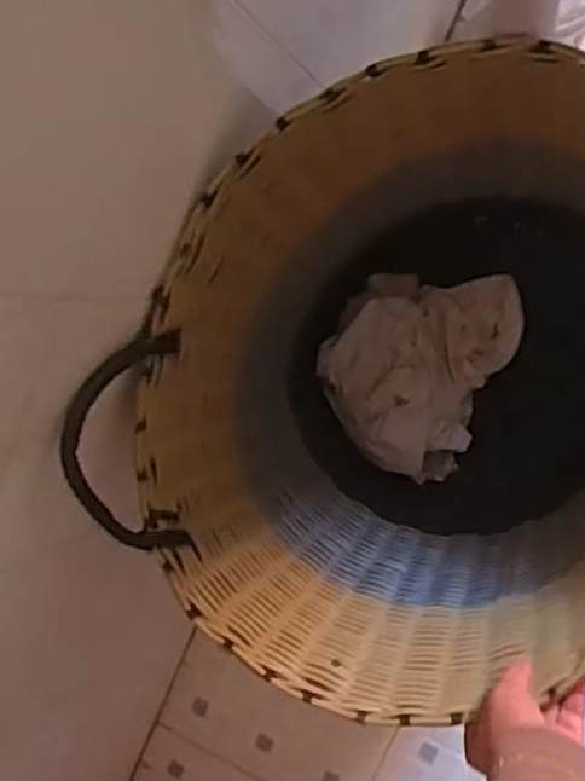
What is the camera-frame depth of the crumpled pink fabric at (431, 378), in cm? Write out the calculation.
Edge pixels: (414, 275), (414, 481)
True size parallel to the image plane ≈ 23.7 cm
Size in the image = 481 − 275 = 206 px
Focal length ≈ 800 px
Distance = focal length × true size / size in the image = 800 × 23.7 / 206 = 92.0 cm
